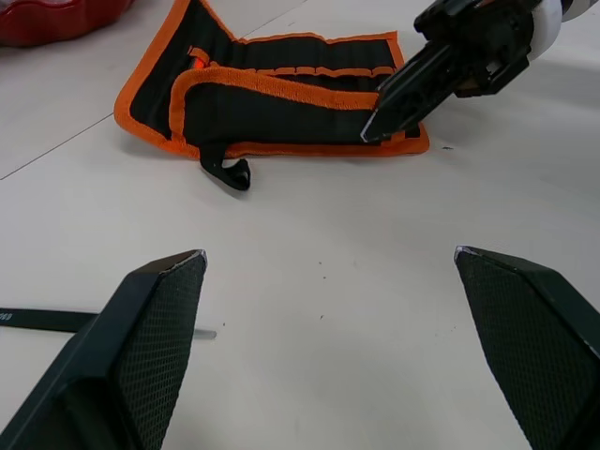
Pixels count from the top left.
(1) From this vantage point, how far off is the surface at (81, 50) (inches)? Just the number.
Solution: 15.1
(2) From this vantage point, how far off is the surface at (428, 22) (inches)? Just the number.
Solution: 8.5
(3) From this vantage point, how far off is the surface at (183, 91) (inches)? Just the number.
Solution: 9.2
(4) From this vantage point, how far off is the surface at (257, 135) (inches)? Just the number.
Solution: 9.3
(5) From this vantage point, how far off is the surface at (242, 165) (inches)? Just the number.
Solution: 9.3
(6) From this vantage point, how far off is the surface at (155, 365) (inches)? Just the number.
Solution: 2.7
